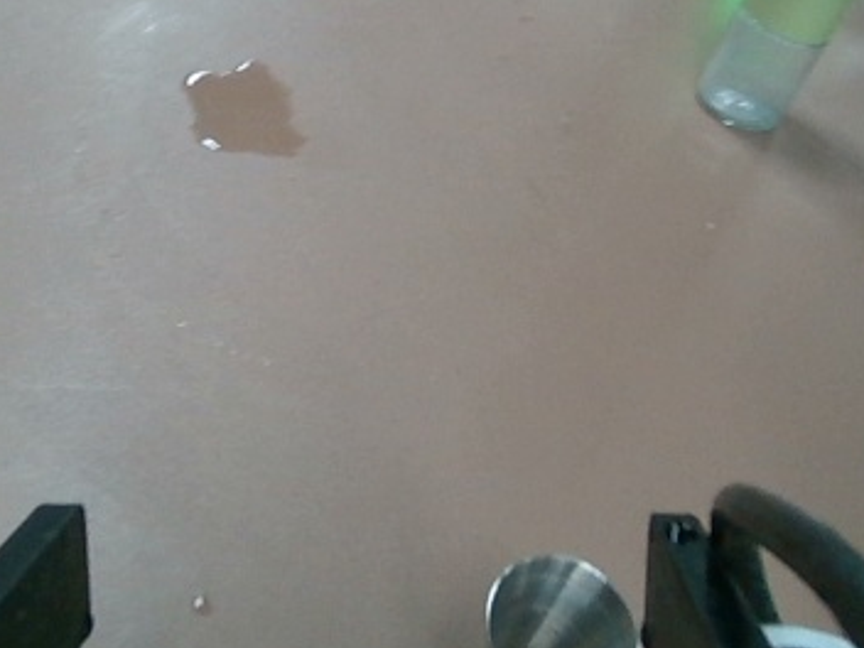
Which way should you move, and how far in each direction, so you point directly at the steel jigger?
A) left 2.0 inches / down 3.6 inches
B) right 2.0 inches / up 3.6 inches
C) right 2.0 inches / down 3.6 inches
D) left 2.0 inches / up 3.6 inches
C)
